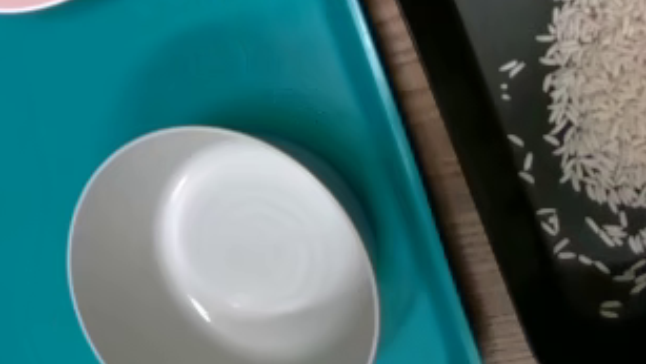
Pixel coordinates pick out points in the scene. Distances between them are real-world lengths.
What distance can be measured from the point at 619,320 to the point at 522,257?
0.041 m

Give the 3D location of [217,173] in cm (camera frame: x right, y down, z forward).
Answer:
(-4.2, -0.4, 27.6)

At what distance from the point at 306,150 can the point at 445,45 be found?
0.221ft

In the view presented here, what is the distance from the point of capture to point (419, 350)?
0.273 m

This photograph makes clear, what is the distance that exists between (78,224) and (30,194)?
79 millimetres

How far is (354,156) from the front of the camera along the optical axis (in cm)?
26.0

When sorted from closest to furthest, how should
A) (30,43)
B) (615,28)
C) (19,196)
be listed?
(615,28) → (30,43) → (19,196)

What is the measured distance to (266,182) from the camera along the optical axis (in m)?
0.271

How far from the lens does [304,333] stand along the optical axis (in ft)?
0.928

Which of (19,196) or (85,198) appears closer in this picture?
(85,198)

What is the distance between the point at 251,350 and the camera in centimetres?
29.1

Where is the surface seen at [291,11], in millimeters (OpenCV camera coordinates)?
(-12, -64, 253)

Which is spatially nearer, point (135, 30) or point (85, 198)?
point (85, 198)

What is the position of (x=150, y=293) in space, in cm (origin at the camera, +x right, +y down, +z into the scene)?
(-7.2, 4.6, 28.6)

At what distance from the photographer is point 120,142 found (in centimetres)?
29.3

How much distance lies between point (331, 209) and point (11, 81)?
159 millimetres

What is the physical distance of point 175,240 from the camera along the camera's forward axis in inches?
11.42

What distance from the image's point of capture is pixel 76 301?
10.23 inches

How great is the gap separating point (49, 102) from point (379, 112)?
0.150 metres

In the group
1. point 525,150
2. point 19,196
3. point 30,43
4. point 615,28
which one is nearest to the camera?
point 615,28

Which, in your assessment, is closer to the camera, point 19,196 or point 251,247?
point 251,247

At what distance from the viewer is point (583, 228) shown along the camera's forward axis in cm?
23.9

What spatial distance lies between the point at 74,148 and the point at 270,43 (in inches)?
4.19
